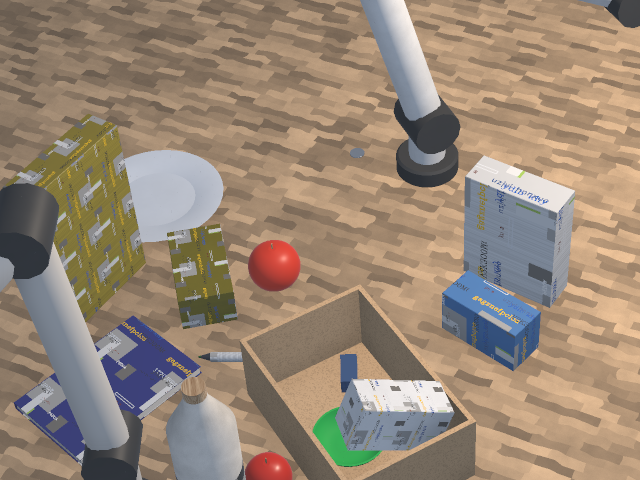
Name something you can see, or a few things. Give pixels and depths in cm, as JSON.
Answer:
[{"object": "plate", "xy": [172, 192], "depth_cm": 240.0}]

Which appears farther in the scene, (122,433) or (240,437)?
(240,437)

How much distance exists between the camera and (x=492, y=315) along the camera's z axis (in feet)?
6.735

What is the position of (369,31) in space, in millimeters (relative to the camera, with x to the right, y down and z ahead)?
(95, -401, 2701)

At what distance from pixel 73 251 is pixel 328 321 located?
1.305 feet

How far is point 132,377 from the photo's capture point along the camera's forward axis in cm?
209.6

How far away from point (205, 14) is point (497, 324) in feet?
3.436

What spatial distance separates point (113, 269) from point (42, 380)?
0.693 feet

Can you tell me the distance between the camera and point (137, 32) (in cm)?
274.6

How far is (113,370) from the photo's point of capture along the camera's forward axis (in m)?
2.108

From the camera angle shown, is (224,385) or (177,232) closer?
(224,385)

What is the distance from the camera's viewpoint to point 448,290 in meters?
2.094

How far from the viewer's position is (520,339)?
2042 mm

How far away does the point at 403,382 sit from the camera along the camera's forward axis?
189.1cm

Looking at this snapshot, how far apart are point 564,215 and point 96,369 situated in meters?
0.747

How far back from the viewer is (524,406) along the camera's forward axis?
2030mm

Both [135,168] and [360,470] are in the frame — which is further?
[135,168]

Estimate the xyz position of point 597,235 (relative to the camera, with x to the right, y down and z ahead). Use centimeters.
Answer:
(44.8, -0.7, 226.9)
